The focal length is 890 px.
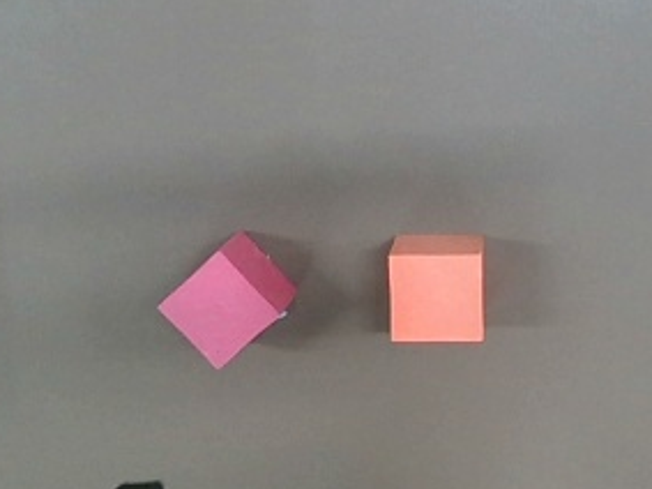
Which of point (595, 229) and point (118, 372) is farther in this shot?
point (118, 372)

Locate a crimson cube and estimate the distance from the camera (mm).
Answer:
[231, 298], 612 mm

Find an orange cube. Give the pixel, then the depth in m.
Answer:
(438, 289), 0.588 m

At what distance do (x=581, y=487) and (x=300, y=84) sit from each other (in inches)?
14.39

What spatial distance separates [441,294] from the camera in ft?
1.932

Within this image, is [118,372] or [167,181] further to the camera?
[118,372]

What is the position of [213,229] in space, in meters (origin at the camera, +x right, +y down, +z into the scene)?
(-0.078, -0.012, 0.667)

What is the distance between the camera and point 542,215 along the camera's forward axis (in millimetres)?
622

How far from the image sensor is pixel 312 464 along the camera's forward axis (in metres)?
0.700

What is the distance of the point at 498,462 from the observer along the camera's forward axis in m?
0.674

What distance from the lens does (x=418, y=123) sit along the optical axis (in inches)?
24.48

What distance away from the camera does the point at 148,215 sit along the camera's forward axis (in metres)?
0.673

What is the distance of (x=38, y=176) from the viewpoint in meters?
0.680

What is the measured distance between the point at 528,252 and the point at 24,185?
36.4 cm

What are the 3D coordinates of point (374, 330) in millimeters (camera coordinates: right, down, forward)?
(37, 63, 665)

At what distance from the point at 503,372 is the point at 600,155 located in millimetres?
175

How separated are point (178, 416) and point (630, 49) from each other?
1.400 ft

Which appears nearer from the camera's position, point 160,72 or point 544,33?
point 544,33

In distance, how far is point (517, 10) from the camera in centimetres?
59.0
